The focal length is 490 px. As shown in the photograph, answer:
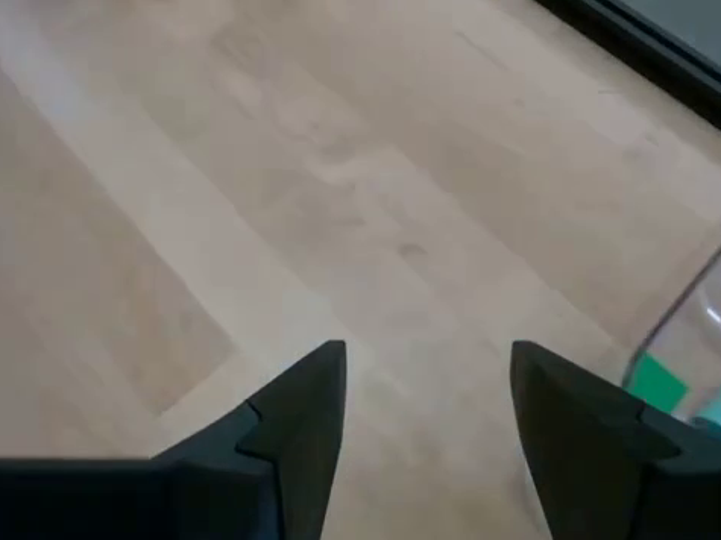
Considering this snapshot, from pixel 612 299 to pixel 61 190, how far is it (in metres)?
0.307

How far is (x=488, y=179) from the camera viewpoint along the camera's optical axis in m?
0.280

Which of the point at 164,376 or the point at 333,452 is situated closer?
the point at 333,452

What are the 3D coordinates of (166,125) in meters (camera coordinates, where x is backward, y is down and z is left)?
(-0.300, -0.087, 0.116)

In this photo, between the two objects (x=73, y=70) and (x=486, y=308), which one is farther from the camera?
(x=73, y=70)

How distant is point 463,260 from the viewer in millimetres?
260

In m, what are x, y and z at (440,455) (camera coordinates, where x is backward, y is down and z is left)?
(-0.222, 0.085, -0.037)

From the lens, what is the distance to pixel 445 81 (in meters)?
0.309

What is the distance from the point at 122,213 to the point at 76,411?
4.18 inches

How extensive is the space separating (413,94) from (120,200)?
0.183m

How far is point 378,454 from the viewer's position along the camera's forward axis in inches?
8.78

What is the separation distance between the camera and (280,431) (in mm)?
66

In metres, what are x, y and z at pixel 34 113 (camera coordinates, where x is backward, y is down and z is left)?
(-0.305, -0.095, 0.197)

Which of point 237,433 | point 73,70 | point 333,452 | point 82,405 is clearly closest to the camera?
point 237,433

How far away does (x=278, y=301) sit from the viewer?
0.833 feet

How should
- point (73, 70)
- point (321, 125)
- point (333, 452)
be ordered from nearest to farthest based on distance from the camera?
point (333, 452), point (321, 125), point (73, 70)

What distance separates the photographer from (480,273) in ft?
0.843

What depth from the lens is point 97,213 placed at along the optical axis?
10.89 inches

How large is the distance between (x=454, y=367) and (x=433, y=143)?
134 millimetres

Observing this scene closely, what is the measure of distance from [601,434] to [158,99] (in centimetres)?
31.5

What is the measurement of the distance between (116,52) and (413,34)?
0.194 m

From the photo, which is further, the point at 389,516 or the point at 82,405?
the point at 82,405

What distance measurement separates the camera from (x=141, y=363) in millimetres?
243
